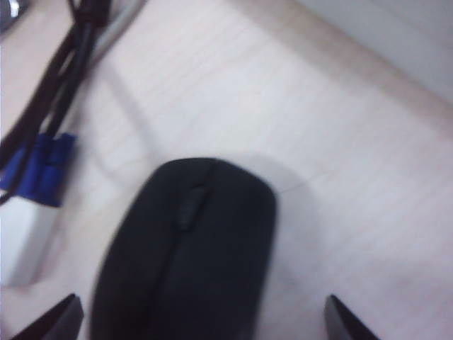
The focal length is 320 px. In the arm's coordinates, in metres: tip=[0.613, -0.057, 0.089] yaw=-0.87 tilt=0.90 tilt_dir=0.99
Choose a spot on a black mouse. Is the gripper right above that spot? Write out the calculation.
Black mouse: pixel (182, 273)
Going straight down, the gripper lands at: (213, 298)
Offset right in the picture ≈ -0.009 m
Offset up in the picture ≈ 0.008 m
Picture right, in the arm's axes = (cos(yaw), sin(yaw)) = (cos(-0.87), sin(-0.87)) = (0.645, -0.764)
Picture up, in the arm's axes = (-sin(yaw), cos(yaw)) = (0.764, 0.645)
Move = offset right × picture right + offset up × picture up = -0.009 × (0.645, -0.764) + 0.008 × (0.764, 0.645) = (0.000, 0.012) m
New position = tip + move = (0.613, -0.057) + (0.000, 0.012) = (0.613, -0.045) m
Distance to move = √(0.000² + 0.012²) = 0.012 m
Lined up (within 0.02 m)? 0.012 < 0.02, so yes
